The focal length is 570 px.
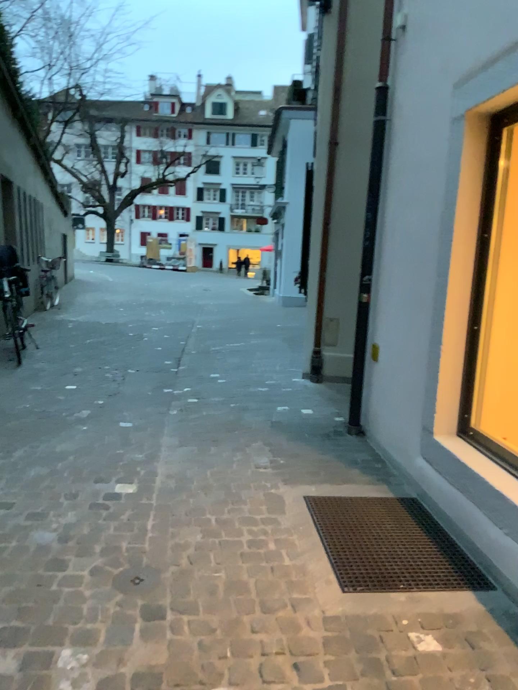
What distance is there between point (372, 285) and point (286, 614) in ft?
9.14

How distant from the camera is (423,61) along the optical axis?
3.43m

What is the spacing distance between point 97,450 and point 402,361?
2.02 metres

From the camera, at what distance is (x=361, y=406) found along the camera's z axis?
437 centimetres

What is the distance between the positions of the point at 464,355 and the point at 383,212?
1.54 metres

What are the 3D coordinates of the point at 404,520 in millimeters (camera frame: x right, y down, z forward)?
(756, 942, 2928)

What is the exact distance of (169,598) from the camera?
2.14 metres

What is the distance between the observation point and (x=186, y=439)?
13.1 feet

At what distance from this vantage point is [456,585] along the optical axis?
7.66ft

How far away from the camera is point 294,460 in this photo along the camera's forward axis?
370cm

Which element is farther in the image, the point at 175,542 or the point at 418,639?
the point at 175,542

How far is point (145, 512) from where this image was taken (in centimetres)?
283

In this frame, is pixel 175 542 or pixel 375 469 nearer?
pixel 175 542

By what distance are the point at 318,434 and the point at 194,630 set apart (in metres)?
2.43

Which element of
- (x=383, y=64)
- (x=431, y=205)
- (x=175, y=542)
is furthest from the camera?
(x=383, y=64)

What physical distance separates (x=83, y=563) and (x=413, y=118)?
3219 millimetres

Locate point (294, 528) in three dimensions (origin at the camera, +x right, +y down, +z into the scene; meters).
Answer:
(0.18, 0.93, 2.77)

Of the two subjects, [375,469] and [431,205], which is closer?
[431,205]

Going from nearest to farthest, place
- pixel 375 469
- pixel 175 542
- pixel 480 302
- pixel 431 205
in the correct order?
pixel 175 542
pixel 480 302
pixel 431 205
pixel 375 469

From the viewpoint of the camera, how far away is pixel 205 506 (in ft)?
9.68

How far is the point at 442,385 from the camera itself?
3139mm

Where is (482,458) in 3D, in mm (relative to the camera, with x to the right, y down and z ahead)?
(1054, 566, 2662)

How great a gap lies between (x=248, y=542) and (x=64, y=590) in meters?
0.83
